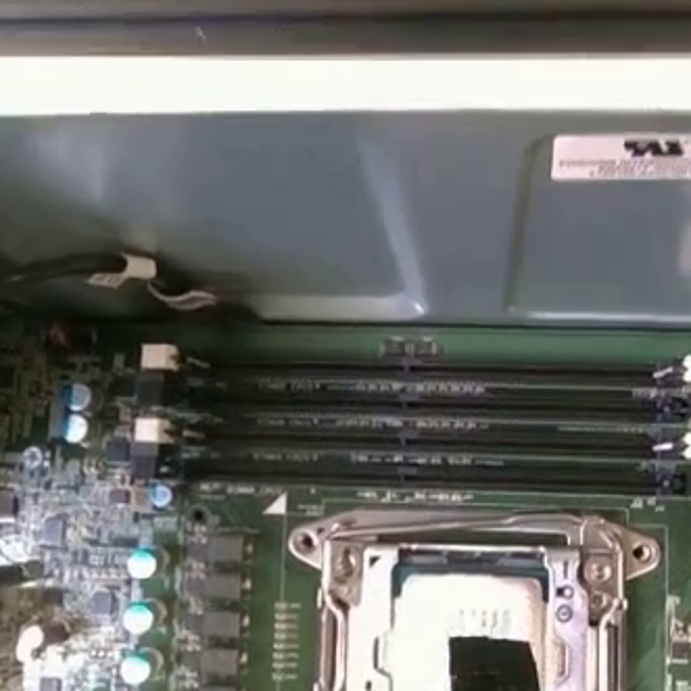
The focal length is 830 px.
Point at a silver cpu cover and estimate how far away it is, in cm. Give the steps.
Pixel: (412, 579)
Edges: (322, 632), (624, 609)
Size in pixels = sqrt((624 - 322)^2 + (632 - 609)^2) = 303 px
Physical size ≈ 8.2 cm
Distance = focal length * physical size / size in pixels = 830 * 8.2 / 303 = 22.5 cm
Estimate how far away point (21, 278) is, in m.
0.184
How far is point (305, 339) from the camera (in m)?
0.238
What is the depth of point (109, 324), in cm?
24.2
